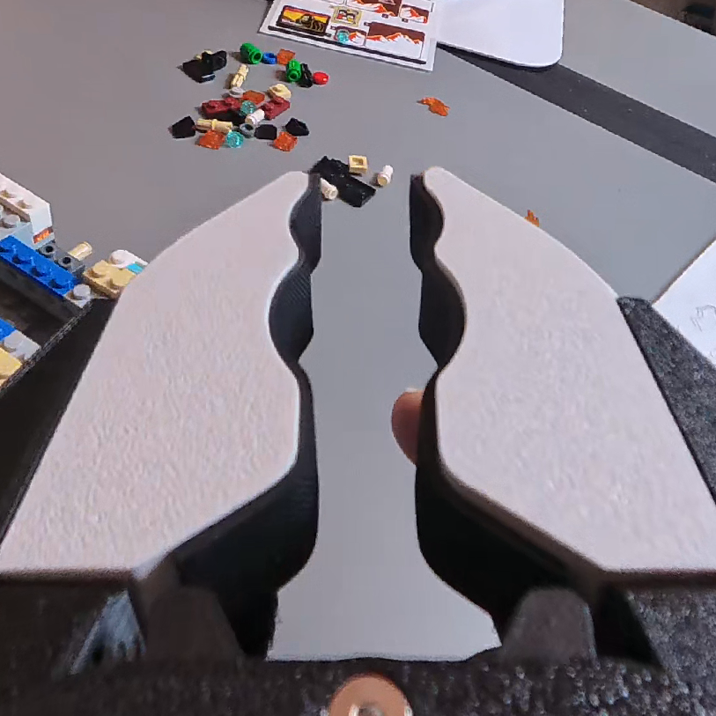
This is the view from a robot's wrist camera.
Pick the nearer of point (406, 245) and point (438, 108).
Point (406, 245).

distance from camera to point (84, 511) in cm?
Approx. 7.2 cm.

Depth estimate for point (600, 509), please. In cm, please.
Approx. 7.2 cm.

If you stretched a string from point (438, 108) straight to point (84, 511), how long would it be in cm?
Approx. 31.5 cm.

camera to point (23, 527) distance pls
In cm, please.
Approx. 7.1 cm.

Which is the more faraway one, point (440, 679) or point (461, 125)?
Point (461, 125).

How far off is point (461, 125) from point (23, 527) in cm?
Approx. 31.2 cm.

